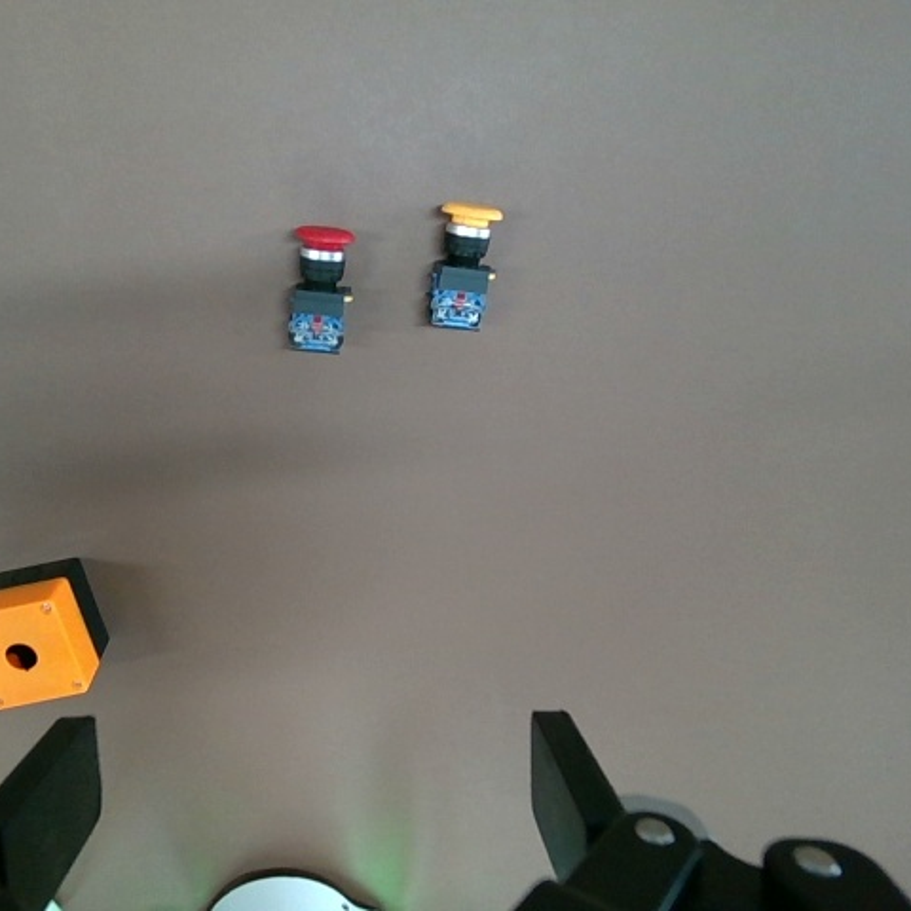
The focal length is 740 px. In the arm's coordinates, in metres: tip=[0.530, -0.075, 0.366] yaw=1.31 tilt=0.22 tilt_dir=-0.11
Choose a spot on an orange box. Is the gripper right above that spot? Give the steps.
Orange box: at (31, 636)
Going straight down, the gripper lands at: (322, 371)
Gap right in the picture ≈ -0.204 m
Gap up in the picture ≈ -0.166 m
Picture right, in the arm's axes = (cos(yaw), sin(yaw)) = (cos(1.31), sin(1.31)) = (0.258, 0.966)
Picture up, in the arm's axes = (-sin(yaw), cos(yaw)) = (-0.966, 0.258)
Move = gap right · picture right + gap up · picture up = -0.204 · (0.258, 0.966) + (-0.166) · (-0.966, 0.258) = (0.108, -0.240) m
Target = tip + move = (0.530, -0.075) + (0.108, -0.240) = (0.638, -0.315) m
Length of the move = √(0.108² + (-0.240)²) = 0.263 m
Lined up (within 0.02 m)? 0.263 ≥ 0.02, so no
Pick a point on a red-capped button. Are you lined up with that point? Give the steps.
Red-capped button: at (327, 238)
Going straight down, the gripper lands at: (322, 371)
Gap right in the picture ≈ 0.006 m
Gap up in the picture ≈ 0.091 m
Picture right, in the arm's axes = (cos(yaw), sin(yaw)) = (cos(1.31), sin(1.31)) = (0.258, 0.966)
Picture up, in the arm's axes = (-sin(yaw), cos(yaw)) = (-0.966, 0.258)
Move = gap right · picture right + gap up · picture up = 0.006 · (0.258, 0.966) + 0.091 · (-0.966, 0.258) = (-0.086, 0.029) m
Target = tip + move = (0.530, -0.075) + (-0.086, 0.029) = (0.444, -0.046) m
Length of the move = √((-0.086)² + 0.029²) = 0.091 m
Lined up (within 0.02 m)? 0.091 ≥ 0.02, so no
